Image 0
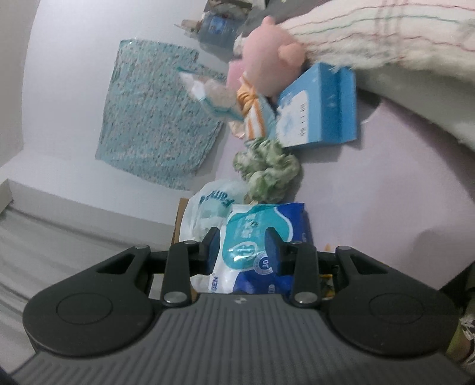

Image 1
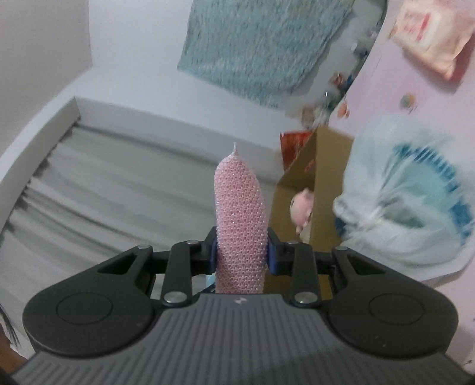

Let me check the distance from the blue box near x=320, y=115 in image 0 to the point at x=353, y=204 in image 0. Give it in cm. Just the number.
7

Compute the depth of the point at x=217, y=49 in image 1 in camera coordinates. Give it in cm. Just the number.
176

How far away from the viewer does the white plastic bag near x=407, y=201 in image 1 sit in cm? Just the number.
20

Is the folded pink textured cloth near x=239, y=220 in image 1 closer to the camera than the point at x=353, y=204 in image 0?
Yes.

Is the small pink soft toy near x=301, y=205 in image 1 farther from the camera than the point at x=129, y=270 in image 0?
Yes.

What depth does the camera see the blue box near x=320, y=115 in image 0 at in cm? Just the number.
16

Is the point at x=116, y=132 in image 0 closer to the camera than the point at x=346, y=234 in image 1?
No.

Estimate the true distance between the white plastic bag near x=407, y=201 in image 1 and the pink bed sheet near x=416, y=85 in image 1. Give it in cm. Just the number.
28

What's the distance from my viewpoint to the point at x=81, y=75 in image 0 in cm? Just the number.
156

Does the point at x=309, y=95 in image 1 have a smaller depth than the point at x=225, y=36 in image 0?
No.

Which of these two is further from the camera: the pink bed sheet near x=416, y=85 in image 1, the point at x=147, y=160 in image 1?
point at x=147, y=160 in image 1

